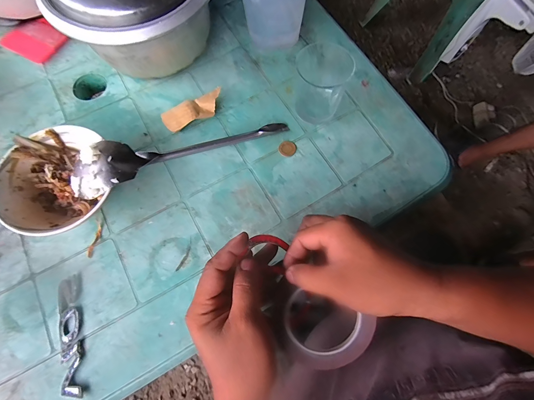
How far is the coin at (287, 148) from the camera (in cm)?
40.2
